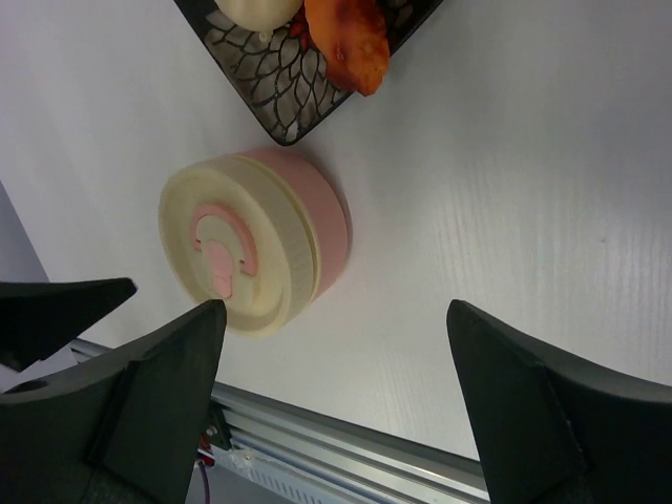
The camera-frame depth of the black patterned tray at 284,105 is 24.3 centimeters.
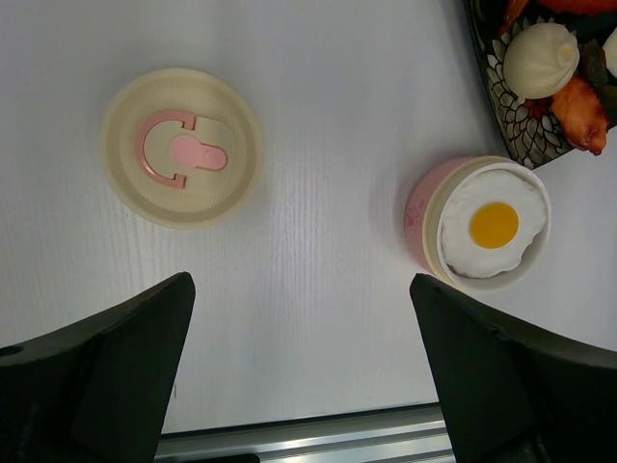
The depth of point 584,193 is 38.1 centimeters.
